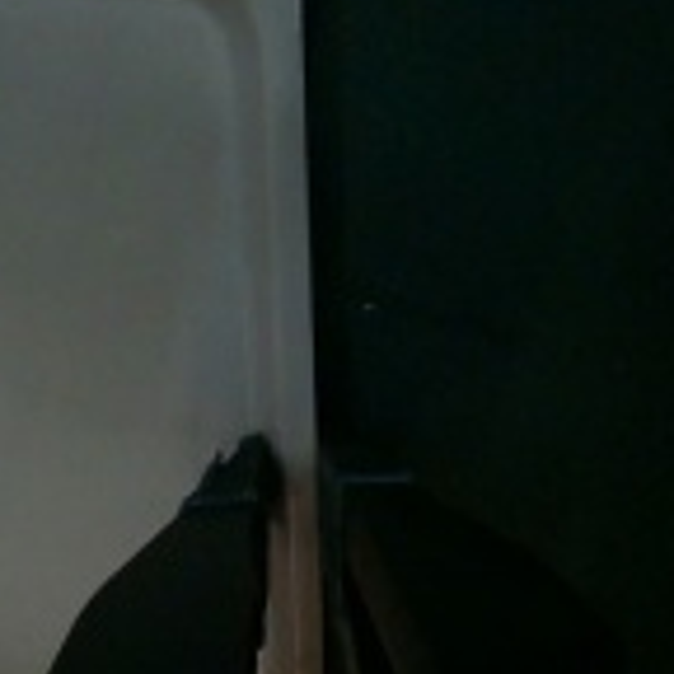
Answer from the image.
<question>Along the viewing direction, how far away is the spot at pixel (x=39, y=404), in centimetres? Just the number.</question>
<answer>13.7</answer>
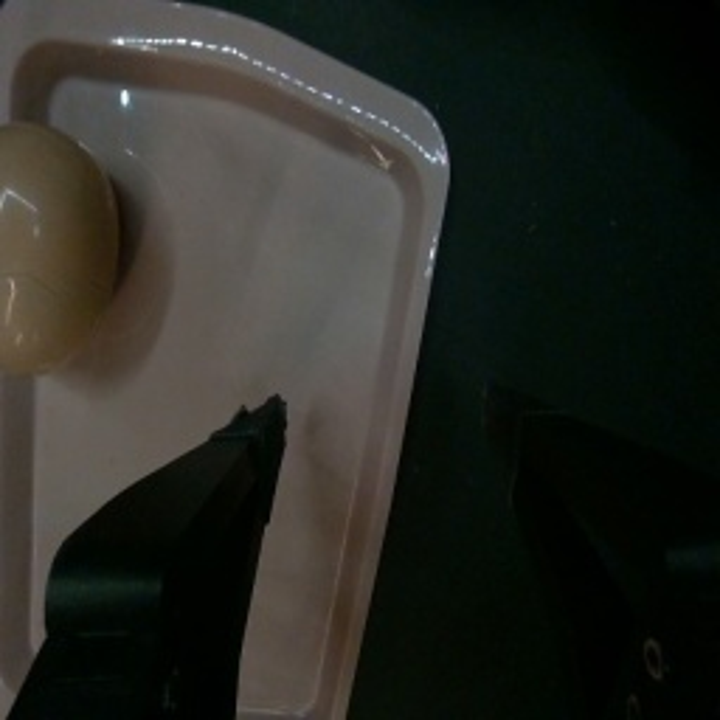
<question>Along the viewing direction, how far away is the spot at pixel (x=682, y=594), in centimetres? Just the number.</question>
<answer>7.1</answer>
